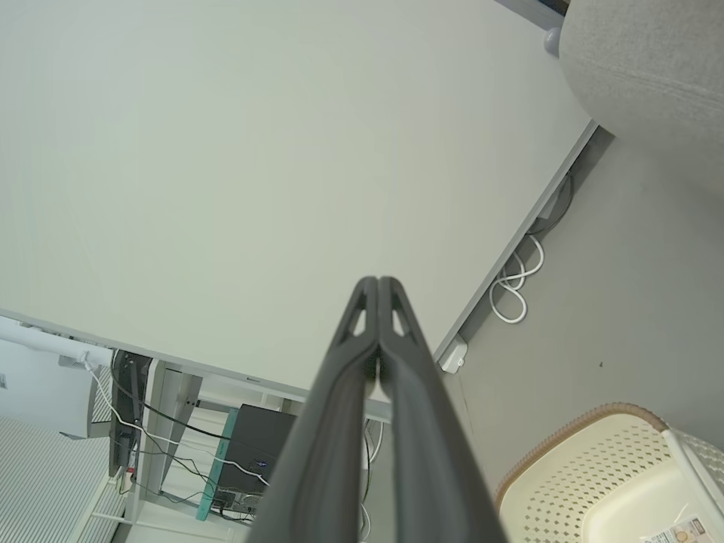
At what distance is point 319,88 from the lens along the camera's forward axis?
0.62 m

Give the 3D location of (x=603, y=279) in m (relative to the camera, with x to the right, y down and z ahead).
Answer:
(0.416, 0.014, 0.609)

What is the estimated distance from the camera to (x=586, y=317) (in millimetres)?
622

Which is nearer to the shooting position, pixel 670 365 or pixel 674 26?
pixel 674 26

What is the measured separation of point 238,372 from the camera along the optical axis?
961 millimetres

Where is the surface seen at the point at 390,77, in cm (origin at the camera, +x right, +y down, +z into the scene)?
(4.7, -32.4, 60.7)

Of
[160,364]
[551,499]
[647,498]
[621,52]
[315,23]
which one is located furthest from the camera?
[160,364]

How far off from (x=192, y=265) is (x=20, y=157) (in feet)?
1.12

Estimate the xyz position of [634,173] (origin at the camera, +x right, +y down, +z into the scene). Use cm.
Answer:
(47.8, -17.3, 61.0)

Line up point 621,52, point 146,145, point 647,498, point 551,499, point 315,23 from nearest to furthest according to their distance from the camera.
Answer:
point 621,52
point 647,498
point 551,499
point 315,23
point 146,145

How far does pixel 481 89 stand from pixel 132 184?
65.2cm

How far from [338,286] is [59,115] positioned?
583 mm

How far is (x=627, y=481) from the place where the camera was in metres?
0.44

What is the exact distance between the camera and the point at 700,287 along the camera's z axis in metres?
0.45

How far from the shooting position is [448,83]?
0.61 m

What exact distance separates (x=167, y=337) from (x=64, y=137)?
46.6 cm

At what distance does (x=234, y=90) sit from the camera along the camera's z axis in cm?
61.6

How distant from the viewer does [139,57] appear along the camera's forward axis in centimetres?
58.4

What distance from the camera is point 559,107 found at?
0.63 meters

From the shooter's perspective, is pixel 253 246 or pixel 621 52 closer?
pixel 621 52

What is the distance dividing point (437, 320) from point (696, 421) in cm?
53.0

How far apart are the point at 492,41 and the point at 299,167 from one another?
0.39 metres

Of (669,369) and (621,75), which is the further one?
(669,369)
